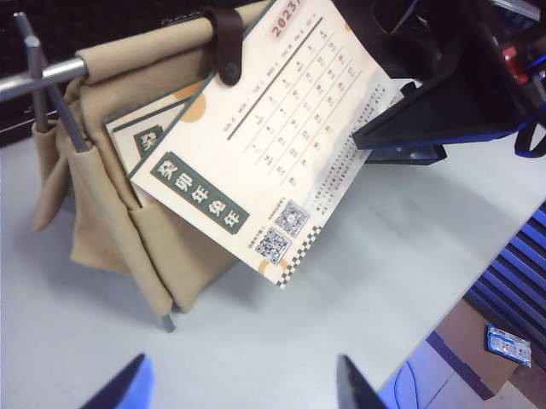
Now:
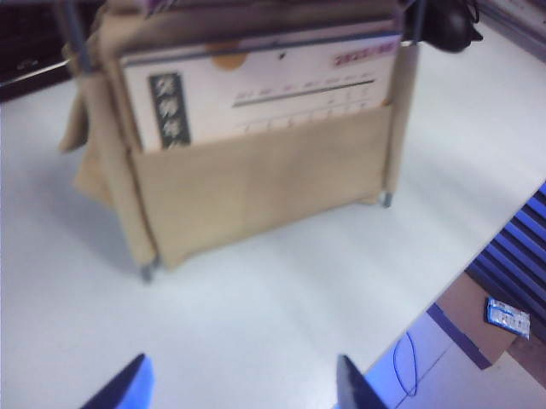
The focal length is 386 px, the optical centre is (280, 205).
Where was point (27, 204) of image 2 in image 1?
[31, 241]
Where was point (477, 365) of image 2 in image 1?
[479, 395]
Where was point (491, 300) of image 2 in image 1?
[491, 328]
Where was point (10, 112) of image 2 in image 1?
[16, 150]
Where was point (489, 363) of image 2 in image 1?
[491, 393]
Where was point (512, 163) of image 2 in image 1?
[502, 195]
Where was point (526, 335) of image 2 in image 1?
[528, 363]
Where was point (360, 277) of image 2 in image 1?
[355, 311]
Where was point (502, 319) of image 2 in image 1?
[503, 348]
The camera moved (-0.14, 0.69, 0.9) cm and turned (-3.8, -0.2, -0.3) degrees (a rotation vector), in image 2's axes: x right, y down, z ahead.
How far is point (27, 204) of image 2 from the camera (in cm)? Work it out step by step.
Same point in image 1: (31, 241)
Lens distortion: small
With the camera's turn undone = (31, 241) rotated by (3.8, 0.2, 0.3) degrees = (34, 214)
Parallax in y = 214 - 204 = 10 px
Pixels from centre = 214 - 205 = 9 px
Depth = (focal length * move down - pixels from centre * move ahead) / parallax = (386 * 0.69 - 9 * 0.9) / 10 = (266.34 - 8.1) / 10 = 258.24 / 10 = 25.8 cm
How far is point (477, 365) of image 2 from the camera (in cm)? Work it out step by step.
Same point in image 1: (479, 395)
Lens distortion: small
With the camera's turn undone = (479, 395) rotated by (3.8, 0.2, 0.3) degrees = (474, 365)
Parallax in x = 474 - 477 = -3 px, too small to triangulate
Depth by eye ≈ 106.6 cm
